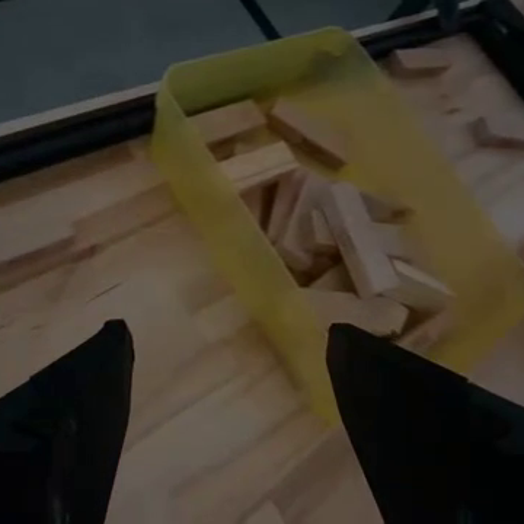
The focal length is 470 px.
<question>Do the jaws appear to the right of the yellow tray @ 315,66? (yes/no)</question>
<answer>No.</answer>
<question>Which horizontal direction, as seen in the wrist camera image, should the wooden block @ 302,130 be moved so it's aligned with the gripper?</question>
<answer>left</answer>
<question>Which vertical direction in the image takes the gripper toward the wooden block @ 302,130, down or up?</question>
<answer>up</answer>
<question>To steer the gripper away from the yellow tray @ 315,66, which vertical direction in the image is correct?</question>
<answer>down</answer>
